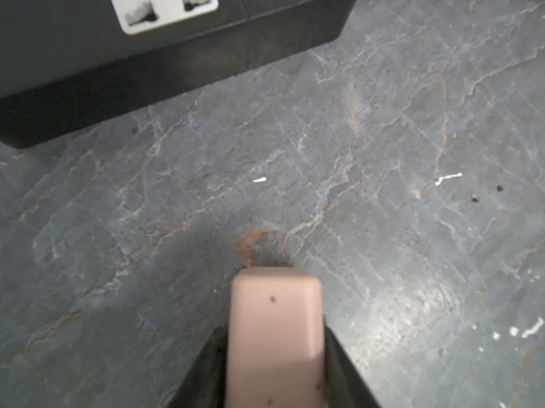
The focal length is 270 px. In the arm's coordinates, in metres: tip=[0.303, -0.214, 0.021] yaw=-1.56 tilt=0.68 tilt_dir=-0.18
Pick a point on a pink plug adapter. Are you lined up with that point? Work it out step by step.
Pink plug adapter: pixel (275, 318)
Going straight down, the gripper lands at: (270, 338)
Gap right in the image ≈ -0.002 m
Gap up in the image ≈ 0.012 m
Image right, in the arm's axes = (cos(yaw), sin(yaw)) = (cos(-1.56), sin(-1.56)) = (0.011, -1.000)
Image up, in the arm's axes = (-sin(yaw), cos(yaw)) = (1.000, 0.011)
Move = gap right * image right + gap up * image up = -0.002 * (0.011, -1.000) + 0.012 * (1.000, 0.011) = (0.012, 0.002) m
Target = tip + move = (0.303, -0.214) + (0.012, 0.002) = (0.315, -0.212) m
Distance to move = sqrt(0.012^2 + 0.002^2) = 0.012 m
Lined up (within 0.02 m)? 0.012 < 0.02, so yes
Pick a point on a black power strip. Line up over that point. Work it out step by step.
Black power strip: pixel (117, 21)
Going straight down, the gripper lands at: (270, 338)
Gap right in the image ≈ -0.054 m
Gap up in the image ≈ 0.100 m
Image right, in the arm's axes = (cos(yaw), sin(yaw)) = (cos(-1.56), sin(-1.56)) = (0.011, -1.000)
Image up, in the arm's axes = (-sin(yaw), cos(yaw)) = (1.000, 0.011)
Move = gap right * image right + gap up * image up = -0.054 * (0.011, -1.000) + 0.100 * (1.000, 0.011) = (0.099, 0.055) m
Target = tip + move = (0.303, -0.214) + (0.099, 0.055) = (0.402, -0.159) m
Distance to move = sqrt(0.099^2 + 0.055^2) = 0.113 m
Lined up before the move (within 0.02 m)? 0.113 >= 0.02, so no
